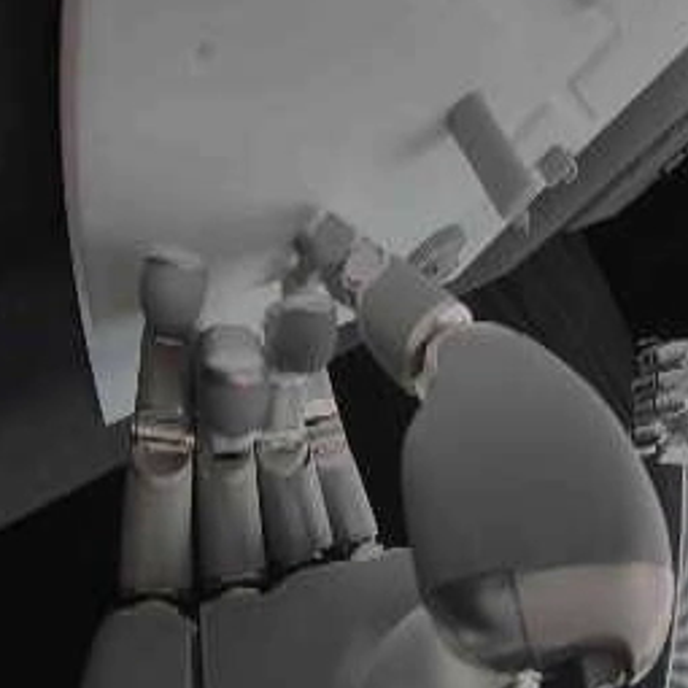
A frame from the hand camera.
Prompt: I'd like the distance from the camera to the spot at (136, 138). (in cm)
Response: 6 cm

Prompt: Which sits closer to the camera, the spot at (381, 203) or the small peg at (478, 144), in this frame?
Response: the small peg at (478, 144)

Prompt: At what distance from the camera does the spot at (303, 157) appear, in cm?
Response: 10 cm

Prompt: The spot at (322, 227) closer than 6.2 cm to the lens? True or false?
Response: false

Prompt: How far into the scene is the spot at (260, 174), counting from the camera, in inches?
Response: 4 in

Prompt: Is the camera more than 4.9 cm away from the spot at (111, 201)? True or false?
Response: true

